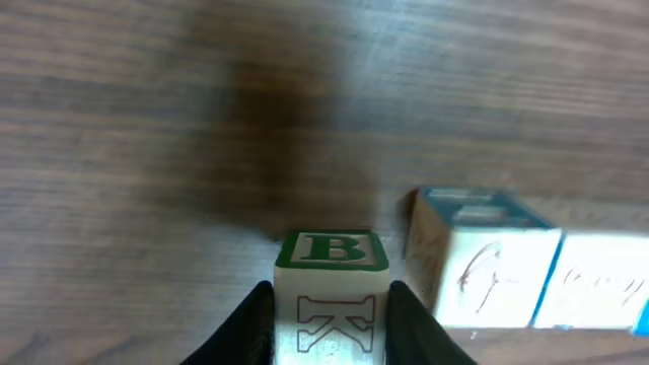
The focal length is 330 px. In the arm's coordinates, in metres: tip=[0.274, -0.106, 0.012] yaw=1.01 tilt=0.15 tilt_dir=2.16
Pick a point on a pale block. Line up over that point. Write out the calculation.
Pale block: pixel (332, 294)
Spot straight below the gripper: (322, 299)
Offset right in the image ≈ 0.002 m
Offset up in the image ≈ 0.010 m
Image right, in the arm's axes = (cos(yaw), sin(yaw)) = (cos(1.01), sin(1.01)) = (0.532, 0.847)
Image up, in the arm's axes = (-sin(yaw), cos(yaw)) = (-0.847, 0.532)
Move = offset right × image right + offset up × image up = 0.002 × (0.532, 0.847) + 0.010 × (-0.847, 0.532) = (-0.007, 0.007) m
Target = tip + move = (0.274, -0.106) + (-0.007, 0.007) = (0.267, -0.099) m
Distance to move = √((-0.007)² + 0.007²) = 0.010 m
Lined up before the move (within 0.02 m)? 0.010 < 0.02, so yes
